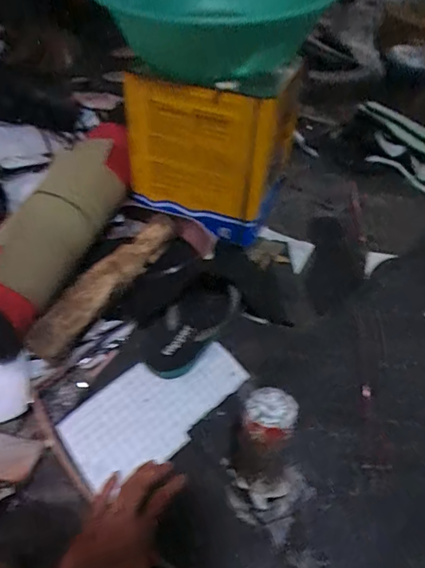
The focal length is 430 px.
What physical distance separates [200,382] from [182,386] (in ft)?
0.083

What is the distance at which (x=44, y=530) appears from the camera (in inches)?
18.23

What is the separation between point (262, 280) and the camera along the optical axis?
0.692 metres

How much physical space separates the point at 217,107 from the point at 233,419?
0.416m

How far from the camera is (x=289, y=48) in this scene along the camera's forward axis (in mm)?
610

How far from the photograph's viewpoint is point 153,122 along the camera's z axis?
62.5cm

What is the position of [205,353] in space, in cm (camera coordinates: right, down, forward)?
(-1.0, 9.7, 60.1)

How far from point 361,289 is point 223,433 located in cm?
33.4

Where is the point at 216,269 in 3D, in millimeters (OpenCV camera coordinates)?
(7, -23, 676)

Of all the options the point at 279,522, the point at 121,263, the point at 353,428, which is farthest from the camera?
the point at 121,263

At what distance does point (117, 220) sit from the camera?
29.36 inches

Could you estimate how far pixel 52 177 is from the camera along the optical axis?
0.761 meters

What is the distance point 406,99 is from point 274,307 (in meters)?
0.871

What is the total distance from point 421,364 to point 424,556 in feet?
0.788

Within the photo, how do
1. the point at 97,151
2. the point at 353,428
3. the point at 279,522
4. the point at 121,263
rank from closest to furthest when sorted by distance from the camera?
the point at 279,522, the point at 353,428, the point at 121,263, the point at 97,151

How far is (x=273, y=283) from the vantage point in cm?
69.5

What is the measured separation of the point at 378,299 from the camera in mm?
680

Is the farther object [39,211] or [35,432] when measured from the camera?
[39,211]

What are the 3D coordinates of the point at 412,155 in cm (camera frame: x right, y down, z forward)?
(43.6, -27.9, 92.9)

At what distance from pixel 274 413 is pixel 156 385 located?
0.230 meters

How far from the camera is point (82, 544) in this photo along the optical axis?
1.472ft

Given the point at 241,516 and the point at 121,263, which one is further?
the point at 121,263

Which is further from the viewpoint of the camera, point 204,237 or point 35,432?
point 204,237
